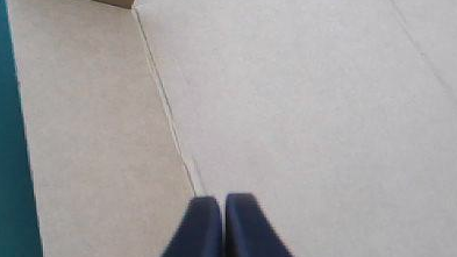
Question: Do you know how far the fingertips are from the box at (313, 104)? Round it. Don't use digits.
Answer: Twenty-seven centimetres.

